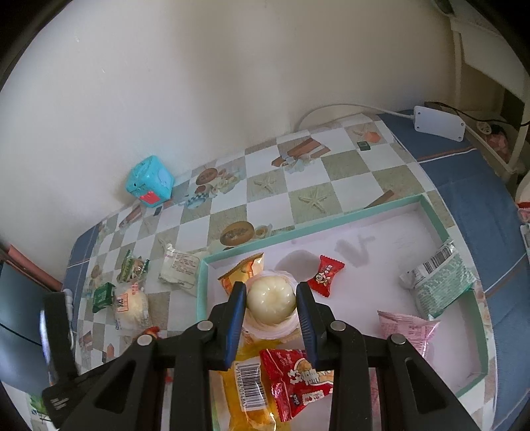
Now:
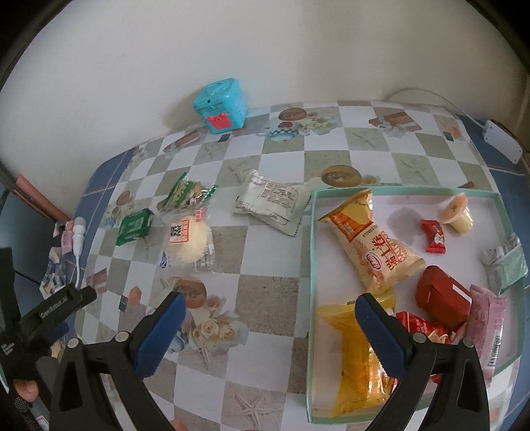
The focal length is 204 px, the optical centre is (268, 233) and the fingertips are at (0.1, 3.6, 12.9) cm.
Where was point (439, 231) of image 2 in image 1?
[330, 267]
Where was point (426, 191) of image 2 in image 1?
[314, 228]
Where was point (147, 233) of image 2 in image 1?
[112, 301]
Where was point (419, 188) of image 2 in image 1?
[305, 228]
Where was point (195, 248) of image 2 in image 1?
[133, 315]
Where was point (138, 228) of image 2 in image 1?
[104, 299]
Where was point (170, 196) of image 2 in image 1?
[121, 270]
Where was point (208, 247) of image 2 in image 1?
[143, 313]
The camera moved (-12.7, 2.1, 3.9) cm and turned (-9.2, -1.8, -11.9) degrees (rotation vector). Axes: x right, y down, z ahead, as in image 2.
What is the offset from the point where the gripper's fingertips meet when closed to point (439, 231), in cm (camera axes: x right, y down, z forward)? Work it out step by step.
In image 1: (330, 267)
Lens distortion: too large to triangulate
Depth ≈ 16.9 cm
Right of the camera ≈ 19.1 cm
Down from the camera ≈ -0.3 cm
From the fingertips = (right, down, depth) - fingertips = (19.1, -0.3, 16.9) - (0.1, 3.6, 12.9) = (19.0, -3.9, 4.0) cm
Would closing now pinch that exact spot? no
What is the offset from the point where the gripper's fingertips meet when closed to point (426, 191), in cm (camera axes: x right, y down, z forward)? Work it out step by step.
In image 1: (314, 228)
Lens distortion: too large to triangulate
Depth ≈ 18.6 cm
Right of the camera ≈ 18.8 cm
Down from the camera ≈ -5.0 cm
From the fingertips = (right, down, depth) - fingertips = (18.8, -5.0, 18.6) - (0.1, 3.6, 12.9) = (18.7, -8.6, 5.7) cm
Would closing now pinch that exact spot? no
